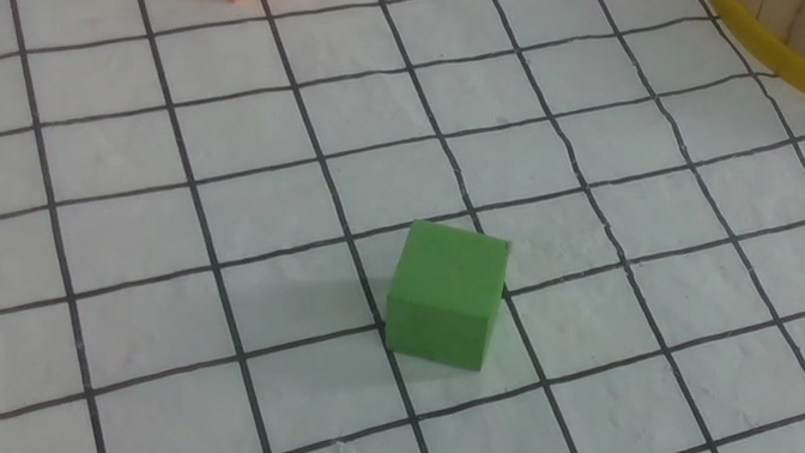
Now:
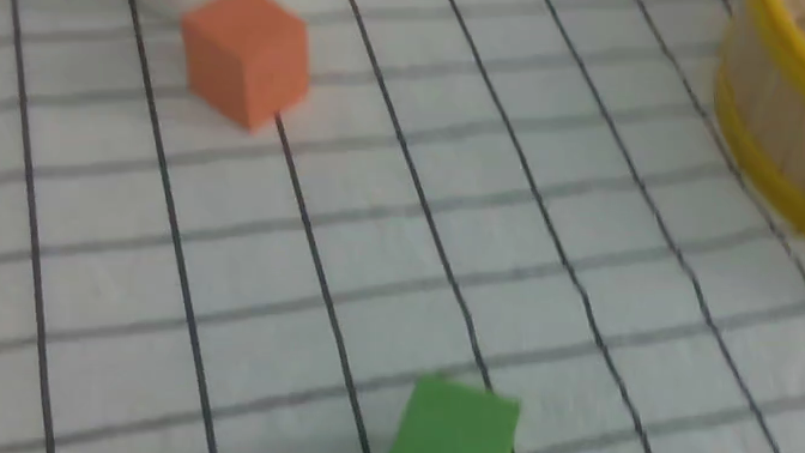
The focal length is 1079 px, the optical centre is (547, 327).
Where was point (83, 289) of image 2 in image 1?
[86, 157]
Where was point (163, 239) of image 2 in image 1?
[157, 108]
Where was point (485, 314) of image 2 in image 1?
[472, 163]
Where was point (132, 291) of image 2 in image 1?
[133, 158]
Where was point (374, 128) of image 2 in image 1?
out of view
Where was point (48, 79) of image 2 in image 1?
out of view
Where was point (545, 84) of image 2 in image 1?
out of view
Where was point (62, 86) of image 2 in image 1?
out of view
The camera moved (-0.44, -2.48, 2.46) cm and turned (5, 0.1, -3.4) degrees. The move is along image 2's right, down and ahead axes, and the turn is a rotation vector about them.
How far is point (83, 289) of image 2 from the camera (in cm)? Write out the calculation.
Match in image 1: (86, 157)
Lens distortion: small
Without the rotation = (86, 157) rotated by (-5, -0.1, 3.4) degrees = (97, 226)
Parallax in y = 226 - 289 = -63 px
Pixels from centre = 226 - 327 = -101 px
Depth = (focal length × move down - pixels from centre × move ahead) / parallax = (1079 × (-2.48) - (-101) × 2.46) / (-63) = (-2675.92 - (-248.46)) / (-63) = -2427.46 / (-63) = 38.5 cm
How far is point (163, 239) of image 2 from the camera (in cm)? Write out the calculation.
Match in image 1: (157, 108)
Lens distortion: small
Without the rotation = (157, 108) rotated by (-5, -0.1, 3.4) degrees = (171, 182)
Parallax in y = 182 - 239 = -57 px
Pixels from centre = 182 - 327 = -145 px
Depth = (focal length × move down - pixels from centre × move ahead) / parallax = (1079 × (-2.48) - (-145) × 2.46) / (-57) = (-2675.92 - (-356.7)) / (-57) = -2319.22 / (-57) = 40.7 cm
